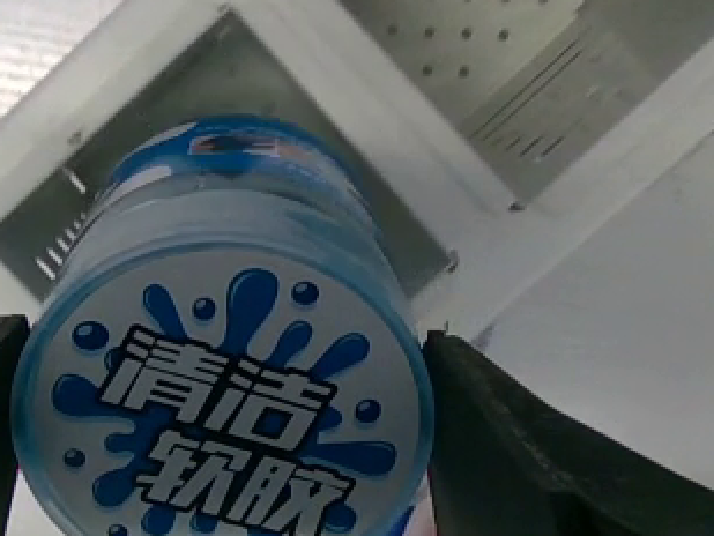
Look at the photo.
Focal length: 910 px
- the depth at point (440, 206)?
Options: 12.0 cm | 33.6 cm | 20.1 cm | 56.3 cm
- 20.1 cm
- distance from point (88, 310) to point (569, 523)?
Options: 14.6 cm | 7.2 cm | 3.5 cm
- 7.2 cm
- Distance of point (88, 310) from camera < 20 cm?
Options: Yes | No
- Yes
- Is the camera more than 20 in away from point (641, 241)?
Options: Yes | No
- No
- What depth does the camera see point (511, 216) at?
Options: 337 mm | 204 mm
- 204 mm
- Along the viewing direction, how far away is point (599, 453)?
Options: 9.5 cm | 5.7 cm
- 9.5 cm
